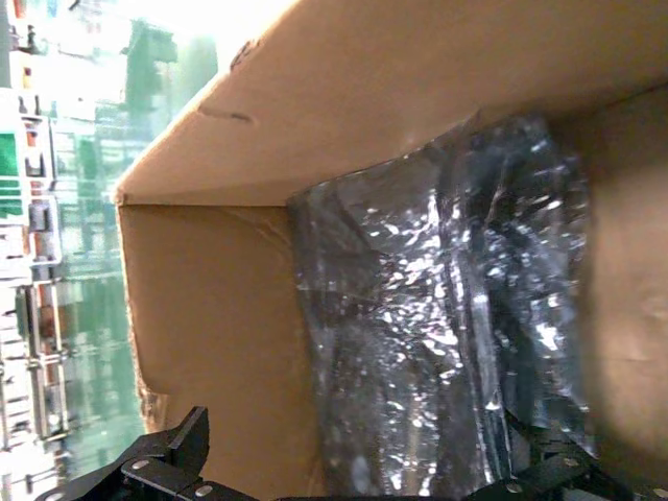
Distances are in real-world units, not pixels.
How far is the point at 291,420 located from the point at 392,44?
226 millimetres

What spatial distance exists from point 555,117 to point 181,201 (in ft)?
0.63

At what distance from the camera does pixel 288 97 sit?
0.13m

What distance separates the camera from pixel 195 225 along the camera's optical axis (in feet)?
0.77

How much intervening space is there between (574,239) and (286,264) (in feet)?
0.55

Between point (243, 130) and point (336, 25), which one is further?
point (243, 130)

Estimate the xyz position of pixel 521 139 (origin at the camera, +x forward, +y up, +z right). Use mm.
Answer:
(183, 49, 85)

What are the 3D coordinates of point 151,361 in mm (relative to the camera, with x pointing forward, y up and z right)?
(207, -58, -91)

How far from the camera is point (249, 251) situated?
0.26 metres

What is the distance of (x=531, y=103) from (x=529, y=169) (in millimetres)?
31

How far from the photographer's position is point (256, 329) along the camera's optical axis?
25.1 centimetres

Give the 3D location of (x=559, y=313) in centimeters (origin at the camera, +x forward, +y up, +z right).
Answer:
(16.5, -2.6, 9.3)

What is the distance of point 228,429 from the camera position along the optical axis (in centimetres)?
23.0

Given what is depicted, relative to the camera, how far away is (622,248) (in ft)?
0.58

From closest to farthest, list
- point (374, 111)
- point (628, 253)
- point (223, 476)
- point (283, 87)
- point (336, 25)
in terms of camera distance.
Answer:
point (336, 25)
point (283, 87)
point (374, 111)
point (628, 253)
point (223, 476)

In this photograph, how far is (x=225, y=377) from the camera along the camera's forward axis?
23.4cm

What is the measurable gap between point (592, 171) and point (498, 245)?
5.2 cm

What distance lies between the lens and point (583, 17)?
11.1 cm

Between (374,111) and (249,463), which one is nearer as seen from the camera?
(374,111)

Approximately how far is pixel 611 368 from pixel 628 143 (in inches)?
3.97

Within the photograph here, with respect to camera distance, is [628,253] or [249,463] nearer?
[628,253]

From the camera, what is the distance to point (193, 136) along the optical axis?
152 millimetres

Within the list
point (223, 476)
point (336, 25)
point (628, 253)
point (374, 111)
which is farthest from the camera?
point (223, 476)
